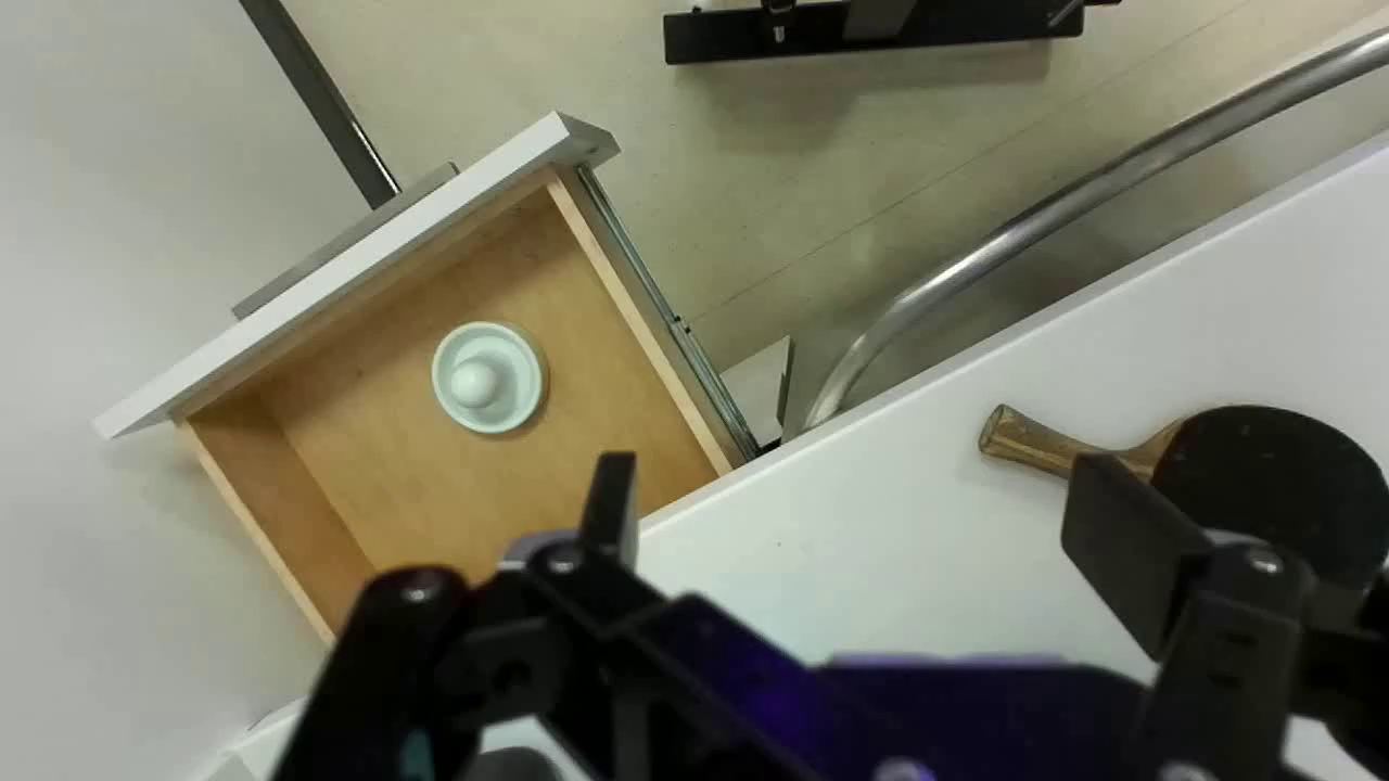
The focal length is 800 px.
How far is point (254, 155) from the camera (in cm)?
117.6
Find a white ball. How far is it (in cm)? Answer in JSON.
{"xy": [474, 375], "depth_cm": 69.0}
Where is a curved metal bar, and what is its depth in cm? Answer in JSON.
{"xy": [1358, 55], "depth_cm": 50.3}
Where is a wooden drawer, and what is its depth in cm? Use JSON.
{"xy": [364, 486], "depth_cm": 75.0}
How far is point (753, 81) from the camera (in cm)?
137.9
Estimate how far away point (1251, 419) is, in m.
0.48
